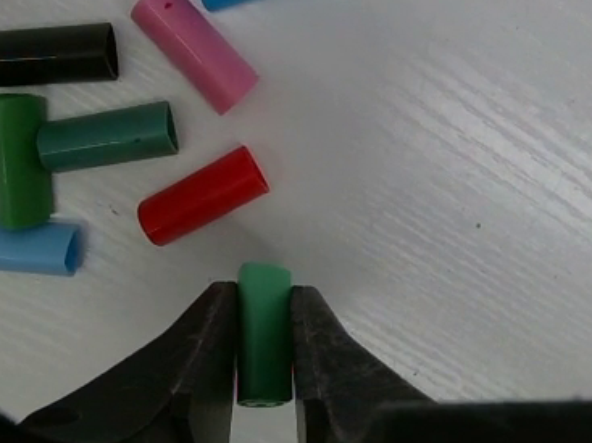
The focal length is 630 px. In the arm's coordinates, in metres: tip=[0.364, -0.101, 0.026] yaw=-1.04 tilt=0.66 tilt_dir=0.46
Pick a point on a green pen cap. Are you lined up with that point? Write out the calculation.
Green pen cap: at (263, 334)
Going straight down, the gripper lands at: (263, 296)
Error right in the image: about -0.001 m
Error up in the image: about -0.001 m
Image right, in the arm's axes = (cos(yaw), sin(yaw)) = (cos(-1.04), sin(-1.04)) = (0.506, -0.862)
Image up, in the arm's axes = (-sin(yaw), cos(yaw)) = (0.862, 0.506)
Move = error right * image right + error up * image up = -0.001 * (0.506, -0.862) + (-0.001) * (0.862, 0.506) = (-0.001, 0.000) m
Goal = tip + move = (0.364, -0.101) + (-0.001, 0.000) = (0.363, -0.101) m
Length of the move = sqrt((-0.001)^2 + 0.000^2) = 0.001 m
Lined up (within 0.02 m)? 0.001 < 0.02, so yes
